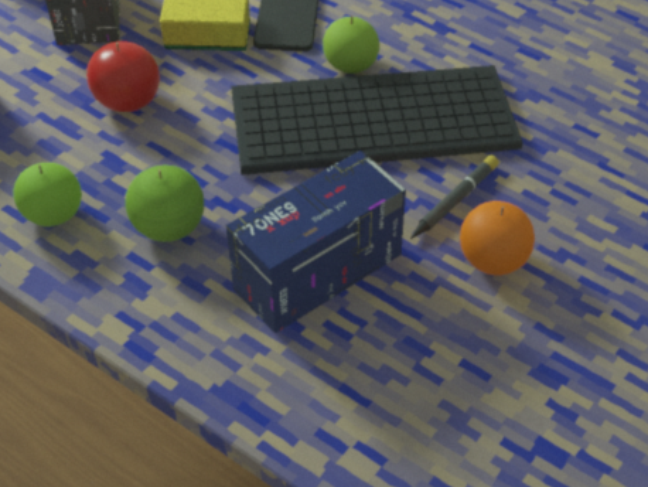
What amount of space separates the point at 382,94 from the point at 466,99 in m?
0.09

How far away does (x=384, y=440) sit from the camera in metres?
0.89

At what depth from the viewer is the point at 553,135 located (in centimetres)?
113.7

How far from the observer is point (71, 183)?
3.373 feet

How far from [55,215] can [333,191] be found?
0.893 ft

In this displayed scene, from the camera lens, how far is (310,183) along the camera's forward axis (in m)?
0.96

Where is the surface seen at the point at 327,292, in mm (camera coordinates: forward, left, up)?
(978, -4, -45)

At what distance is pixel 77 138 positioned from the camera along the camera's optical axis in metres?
1.14

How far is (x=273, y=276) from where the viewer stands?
90.4 centimetres

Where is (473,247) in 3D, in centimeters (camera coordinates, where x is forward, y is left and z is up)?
(97.3, -13.9, -0.3)

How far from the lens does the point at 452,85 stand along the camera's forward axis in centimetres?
116.6

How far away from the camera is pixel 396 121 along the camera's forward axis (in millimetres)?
1131
